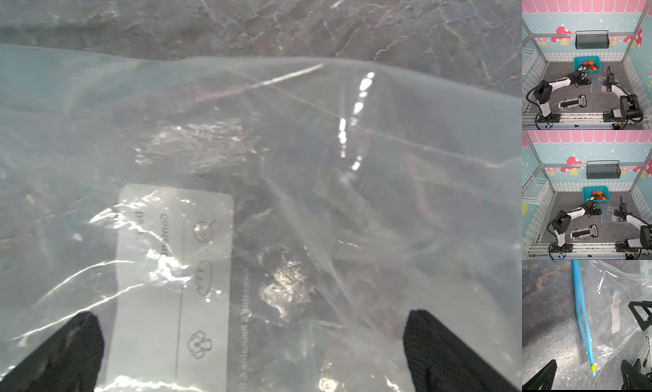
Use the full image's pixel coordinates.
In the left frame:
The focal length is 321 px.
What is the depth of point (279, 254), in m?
0.154
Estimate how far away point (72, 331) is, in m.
0.084
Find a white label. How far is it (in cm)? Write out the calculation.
Pixel: (174, 274)
Edges: (115, 317), (229, 321)
Span in pixels = √((229 - 115)² + (321 - 317)²) = 114 px
True span ≈ 5.3 cm
Depth = focal length × true span / span in pixels = 321 × 5.3 / 114 = 14.9 cm
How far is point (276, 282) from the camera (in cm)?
15.1
